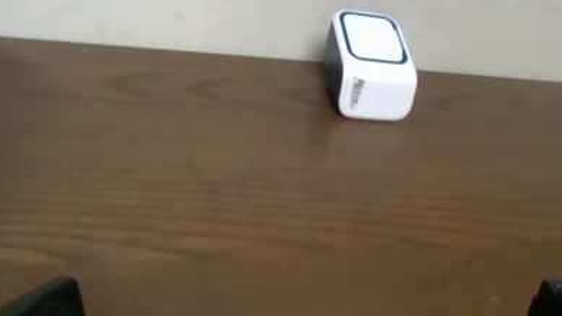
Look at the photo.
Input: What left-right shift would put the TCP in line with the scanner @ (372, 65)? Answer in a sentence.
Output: The left/right gap between the gripper fingers and the scanner @ (372, 65) measures 7.3 cm right.
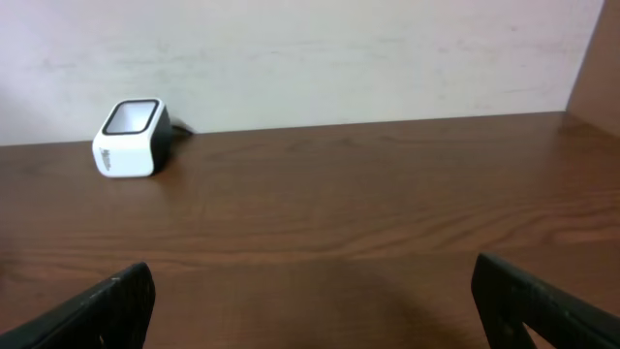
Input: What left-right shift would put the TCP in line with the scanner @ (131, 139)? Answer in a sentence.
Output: The left/right gap between the gripper fingers and the scanner @ (131, 139) measures 25.6 cm left.
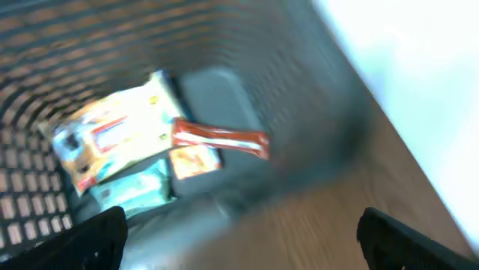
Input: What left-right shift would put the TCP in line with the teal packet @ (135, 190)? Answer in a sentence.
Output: The left/right gap between the gripper fingers and the teal packet @ (135, 190) measures 17.3 cm left.
